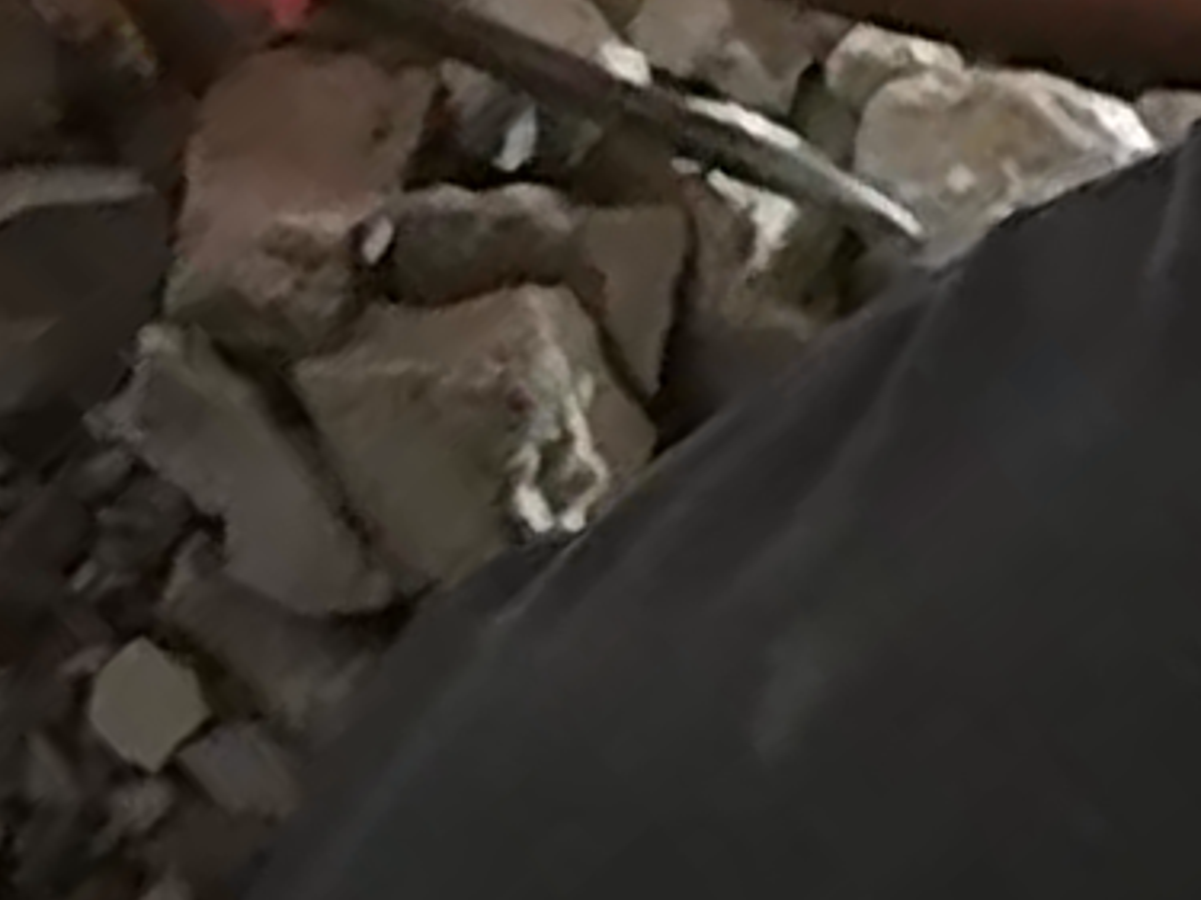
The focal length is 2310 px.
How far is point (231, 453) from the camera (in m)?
0.560
